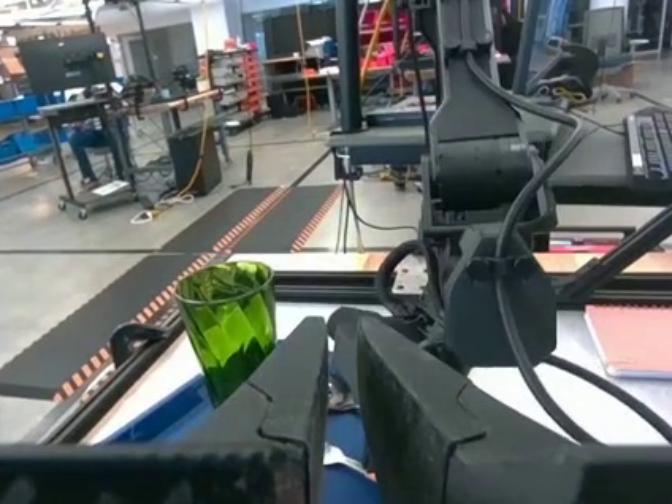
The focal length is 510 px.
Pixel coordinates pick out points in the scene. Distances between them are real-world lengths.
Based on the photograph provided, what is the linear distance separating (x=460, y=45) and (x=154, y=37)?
550.8 cm

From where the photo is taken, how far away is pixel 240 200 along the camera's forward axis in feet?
14.254

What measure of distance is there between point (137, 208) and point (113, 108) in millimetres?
908

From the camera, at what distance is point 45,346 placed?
2.413 meters

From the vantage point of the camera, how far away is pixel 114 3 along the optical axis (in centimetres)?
505.4

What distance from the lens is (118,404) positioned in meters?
0.618

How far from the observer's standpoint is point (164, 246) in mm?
3524

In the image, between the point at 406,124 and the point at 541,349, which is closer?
the point at 541,349

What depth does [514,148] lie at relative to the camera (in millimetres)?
347

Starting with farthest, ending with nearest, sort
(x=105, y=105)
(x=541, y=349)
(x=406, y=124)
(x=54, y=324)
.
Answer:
1. (x=105, y=105)
2. (x=54, y=324)
3. (x=406, y=124)
4. (x=541, y=349)

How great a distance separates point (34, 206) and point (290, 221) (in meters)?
2.931

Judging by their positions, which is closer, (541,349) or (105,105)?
(541,349)

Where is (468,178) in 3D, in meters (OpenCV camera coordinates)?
(0.086, -0.049, 0.346)

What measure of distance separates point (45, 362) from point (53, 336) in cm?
24.3

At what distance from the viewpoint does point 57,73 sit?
158.59 inches

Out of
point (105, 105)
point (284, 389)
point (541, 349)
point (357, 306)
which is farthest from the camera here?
point (105, 105)

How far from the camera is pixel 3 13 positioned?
4964 millimetres

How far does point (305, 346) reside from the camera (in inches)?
3.51

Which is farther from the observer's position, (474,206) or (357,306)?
(357,306)

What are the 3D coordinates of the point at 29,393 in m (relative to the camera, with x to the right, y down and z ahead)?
(-1.298, 0.601, 2.064)

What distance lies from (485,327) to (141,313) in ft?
8.577

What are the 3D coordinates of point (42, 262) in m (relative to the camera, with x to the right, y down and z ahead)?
(-2.094, 0.073, 3.482)

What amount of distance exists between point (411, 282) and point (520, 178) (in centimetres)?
42.5
